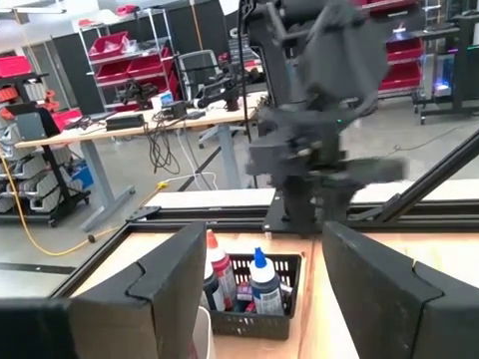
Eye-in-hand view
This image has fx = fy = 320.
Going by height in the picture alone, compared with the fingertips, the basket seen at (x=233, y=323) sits lower.
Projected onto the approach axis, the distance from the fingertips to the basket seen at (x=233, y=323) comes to 210 millimetres.
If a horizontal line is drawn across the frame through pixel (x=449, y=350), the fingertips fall above it.
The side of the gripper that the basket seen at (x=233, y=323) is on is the left.
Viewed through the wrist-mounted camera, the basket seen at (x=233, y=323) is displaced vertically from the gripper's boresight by 236 millimetres down.
